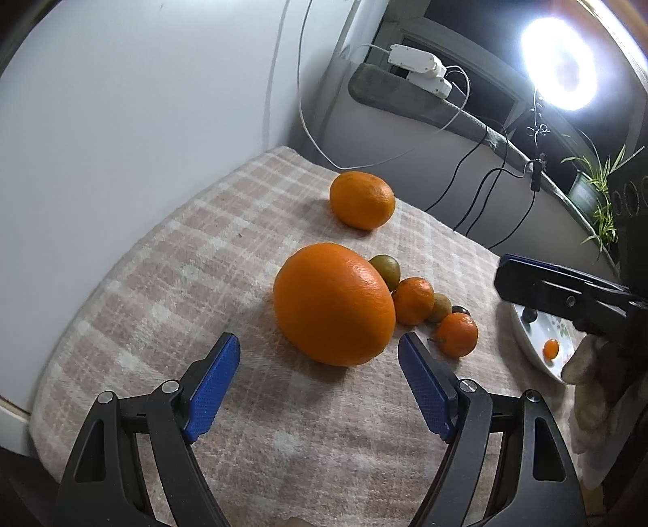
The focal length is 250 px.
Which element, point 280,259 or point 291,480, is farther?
point 280,259

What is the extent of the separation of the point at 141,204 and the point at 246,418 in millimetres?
174

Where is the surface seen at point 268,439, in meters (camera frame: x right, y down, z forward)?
(-0.026, 0.088, 0.106)

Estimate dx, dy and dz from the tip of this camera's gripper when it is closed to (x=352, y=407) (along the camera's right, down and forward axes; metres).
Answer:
(0.020, 0.048, 0.002)

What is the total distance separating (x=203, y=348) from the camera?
129mm

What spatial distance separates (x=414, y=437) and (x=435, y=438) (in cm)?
1.9

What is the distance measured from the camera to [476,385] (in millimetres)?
68

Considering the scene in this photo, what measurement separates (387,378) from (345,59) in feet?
1.751

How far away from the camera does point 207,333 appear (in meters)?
0.137

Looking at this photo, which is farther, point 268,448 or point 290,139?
point 290,139

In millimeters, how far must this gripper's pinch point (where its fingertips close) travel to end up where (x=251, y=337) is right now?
45

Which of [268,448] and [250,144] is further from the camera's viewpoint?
[250,144]

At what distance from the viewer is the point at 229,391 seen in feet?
0.387

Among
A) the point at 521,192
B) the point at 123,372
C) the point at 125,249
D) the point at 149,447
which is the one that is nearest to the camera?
the point at 149,447

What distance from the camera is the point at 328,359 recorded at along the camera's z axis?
13.0 centimetres

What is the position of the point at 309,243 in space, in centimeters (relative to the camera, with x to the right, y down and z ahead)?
(-0.9, -2.5, 23.0)

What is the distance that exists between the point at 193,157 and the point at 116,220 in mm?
95

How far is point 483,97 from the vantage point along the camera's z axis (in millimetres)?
793

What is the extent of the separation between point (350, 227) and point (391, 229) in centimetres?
6.0

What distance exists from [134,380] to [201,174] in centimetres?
20.1

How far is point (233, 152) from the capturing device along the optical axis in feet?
0.858

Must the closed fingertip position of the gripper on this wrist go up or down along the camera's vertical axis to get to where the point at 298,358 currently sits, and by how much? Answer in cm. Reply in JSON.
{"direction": "down", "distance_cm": 2.0}

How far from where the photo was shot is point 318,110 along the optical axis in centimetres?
44.4

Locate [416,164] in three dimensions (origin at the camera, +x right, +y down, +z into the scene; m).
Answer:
(0.200, -0.215, 0.450)

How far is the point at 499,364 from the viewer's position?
191 mm

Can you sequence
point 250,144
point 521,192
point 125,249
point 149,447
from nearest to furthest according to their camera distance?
point 149,447 → point 125,249 → point 250,144 → point 521,192

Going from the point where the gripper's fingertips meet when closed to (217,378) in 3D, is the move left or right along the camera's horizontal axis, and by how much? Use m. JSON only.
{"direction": "left", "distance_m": 0.040}
